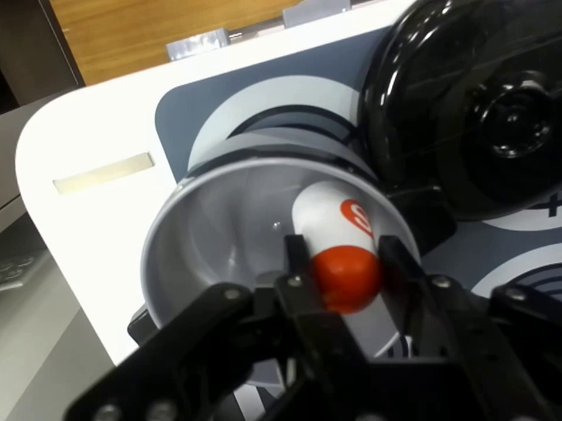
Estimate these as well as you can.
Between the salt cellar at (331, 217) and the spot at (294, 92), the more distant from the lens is the spot at (294, 92).
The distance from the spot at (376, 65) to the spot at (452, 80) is 35mm.
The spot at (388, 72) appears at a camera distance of 199mm.
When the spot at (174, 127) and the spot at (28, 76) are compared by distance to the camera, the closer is the spot at (174, 127).
